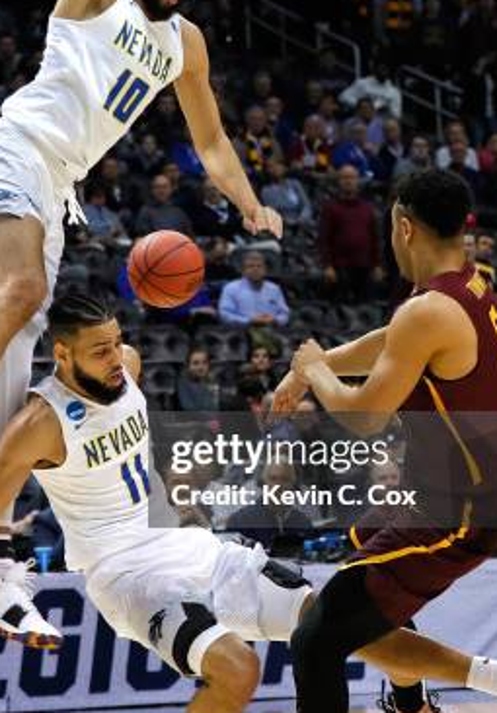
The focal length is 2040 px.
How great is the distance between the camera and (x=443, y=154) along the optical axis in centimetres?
1864

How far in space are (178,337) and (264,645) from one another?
337 cm

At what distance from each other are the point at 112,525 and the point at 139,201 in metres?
9.39

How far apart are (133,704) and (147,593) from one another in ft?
16.1

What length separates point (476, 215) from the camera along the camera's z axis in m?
18.2

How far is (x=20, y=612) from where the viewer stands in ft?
21.3

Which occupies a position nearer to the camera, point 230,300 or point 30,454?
point 30,454

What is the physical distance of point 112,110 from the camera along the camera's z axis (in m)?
6.87

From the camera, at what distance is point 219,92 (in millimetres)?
18881

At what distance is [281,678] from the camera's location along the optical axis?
12.4 metres

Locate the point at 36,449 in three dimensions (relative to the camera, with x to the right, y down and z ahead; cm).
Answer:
(-70, 30, 673)

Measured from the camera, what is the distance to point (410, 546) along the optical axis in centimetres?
691

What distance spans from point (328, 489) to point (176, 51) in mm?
6108

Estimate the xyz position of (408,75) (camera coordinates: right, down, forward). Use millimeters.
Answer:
(1689, -2974, 21497)

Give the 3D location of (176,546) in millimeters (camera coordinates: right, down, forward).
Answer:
(-260, 684, 7388)

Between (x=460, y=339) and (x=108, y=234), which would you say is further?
(x=108, y=234)

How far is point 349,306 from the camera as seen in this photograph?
1634 centimetres

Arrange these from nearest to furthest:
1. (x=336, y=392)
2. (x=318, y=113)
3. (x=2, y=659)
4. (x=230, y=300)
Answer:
(x=336, y=392) < (x=2, y=659) < (x=230, y=300) < (x=318, y=113)

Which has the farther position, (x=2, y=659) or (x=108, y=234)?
(x=108, y=234)

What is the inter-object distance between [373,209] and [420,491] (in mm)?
9706

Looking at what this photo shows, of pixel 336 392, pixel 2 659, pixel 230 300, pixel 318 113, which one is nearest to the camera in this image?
pixel 336 392

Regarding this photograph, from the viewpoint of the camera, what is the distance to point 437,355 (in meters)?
6.81

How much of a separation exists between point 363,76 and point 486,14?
1472 mm
